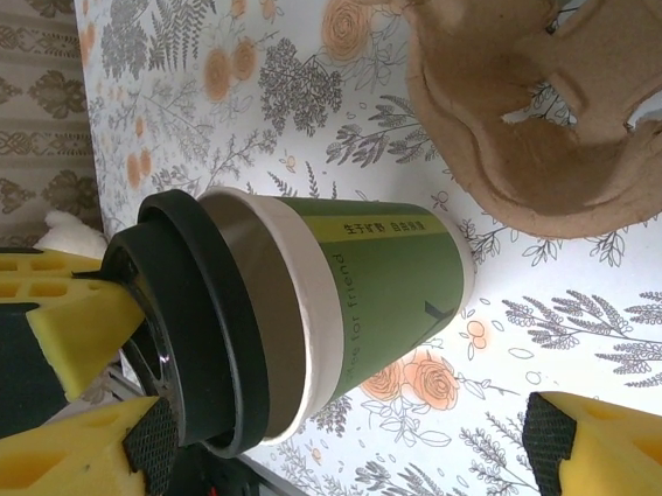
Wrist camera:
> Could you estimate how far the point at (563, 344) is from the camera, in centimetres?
18.2 centimetres
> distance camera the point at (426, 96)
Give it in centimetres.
16.3 centimetres
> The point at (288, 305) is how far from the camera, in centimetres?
12.8 centimetres
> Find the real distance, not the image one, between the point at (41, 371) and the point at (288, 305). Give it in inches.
3.2 inches
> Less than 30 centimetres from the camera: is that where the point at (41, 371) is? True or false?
True
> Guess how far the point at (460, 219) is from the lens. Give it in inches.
8.3 inches
